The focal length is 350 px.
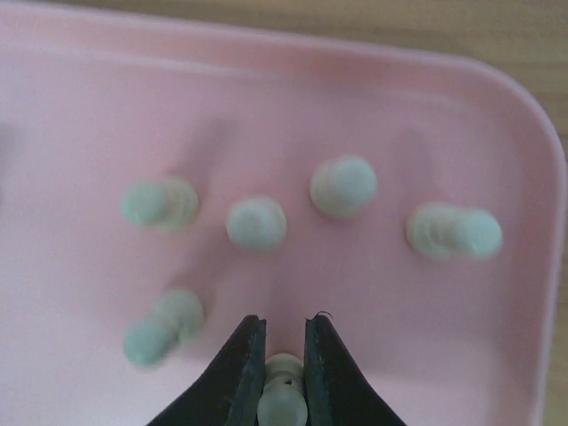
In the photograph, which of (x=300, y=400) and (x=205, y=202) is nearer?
(x=300, y=400)

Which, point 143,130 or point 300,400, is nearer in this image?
point 300,400

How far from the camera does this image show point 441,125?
10.3 centimetres

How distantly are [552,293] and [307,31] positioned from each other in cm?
10.2

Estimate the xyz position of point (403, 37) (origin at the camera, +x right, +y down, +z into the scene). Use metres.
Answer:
(0.037, -0.054, 0.107)

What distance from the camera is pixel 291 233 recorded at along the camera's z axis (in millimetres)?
104

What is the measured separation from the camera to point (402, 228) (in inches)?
4.06

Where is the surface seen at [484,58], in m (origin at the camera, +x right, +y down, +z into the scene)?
(0.062, -0.048, 0.106)

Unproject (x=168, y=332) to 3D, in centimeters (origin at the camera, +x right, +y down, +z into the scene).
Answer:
(-2.7, 2.7, 8.0)

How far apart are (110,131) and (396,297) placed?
9.9cm

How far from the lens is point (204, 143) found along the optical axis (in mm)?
104

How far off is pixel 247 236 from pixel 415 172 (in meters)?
0.057

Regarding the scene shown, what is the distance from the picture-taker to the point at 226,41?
3.72 inches

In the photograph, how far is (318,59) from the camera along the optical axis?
0.096 m

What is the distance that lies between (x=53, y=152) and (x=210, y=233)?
5.3 cm

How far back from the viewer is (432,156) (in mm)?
103

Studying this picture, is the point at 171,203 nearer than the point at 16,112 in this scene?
Yes

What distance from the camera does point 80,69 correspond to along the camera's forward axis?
10.4 cm

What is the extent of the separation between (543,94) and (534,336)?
7.2cm

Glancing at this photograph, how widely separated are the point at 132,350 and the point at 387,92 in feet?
0.313

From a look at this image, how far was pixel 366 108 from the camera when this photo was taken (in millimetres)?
103
